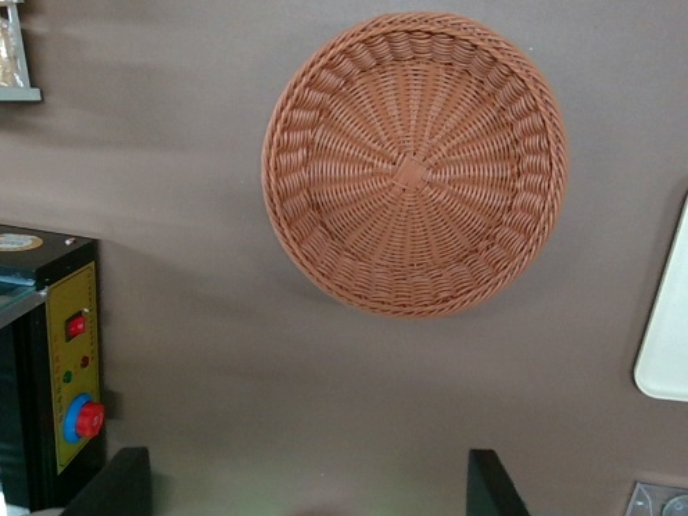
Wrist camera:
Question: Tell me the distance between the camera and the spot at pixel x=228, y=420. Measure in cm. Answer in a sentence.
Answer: The camera is separated from the spot at pixel x=228, y=420 by 69.0cm.

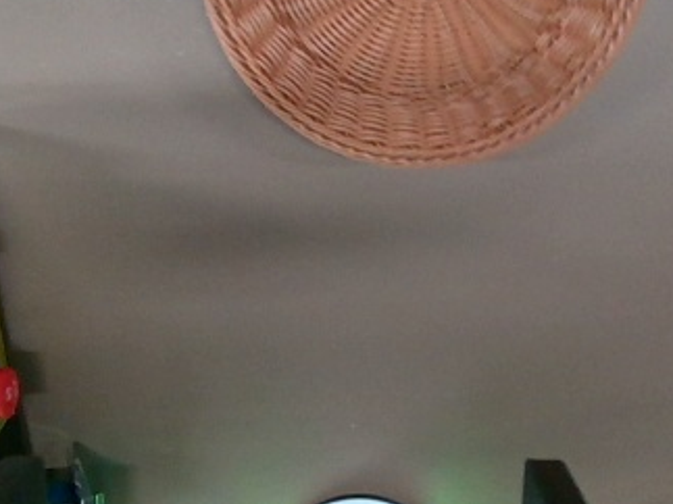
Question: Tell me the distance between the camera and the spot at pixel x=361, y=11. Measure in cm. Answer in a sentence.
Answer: The camera is separated from the spot at pixel x=361, y=11 by 56.6cm.

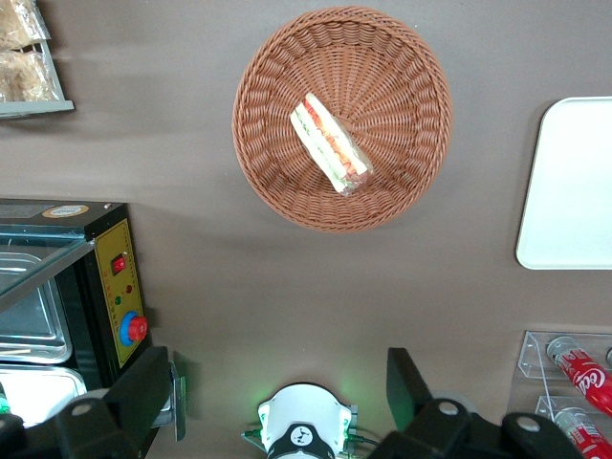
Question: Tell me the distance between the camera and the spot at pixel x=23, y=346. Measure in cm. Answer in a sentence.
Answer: The camera is separated from the spot at pixel x=23, y=346 by 61.5cm.

